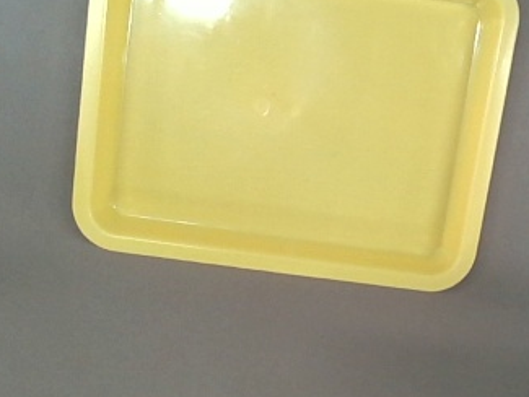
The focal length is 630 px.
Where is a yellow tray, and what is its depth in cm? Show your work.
Location: (293, 98)
Edges: (81, 74), (498, 136)
Size in the image = sqrt((498 - 81)^2 + (136 - 74)^2) = 422 px
Real size ≈ 33.8 cm
Distance from the camera = focal length * real size / size in the image = 630 * 33.8 / 422 = 50.5 cm
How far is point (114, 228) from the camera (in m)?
0.518
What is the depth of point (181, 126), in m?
0.526
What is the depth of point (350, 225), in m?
0.550
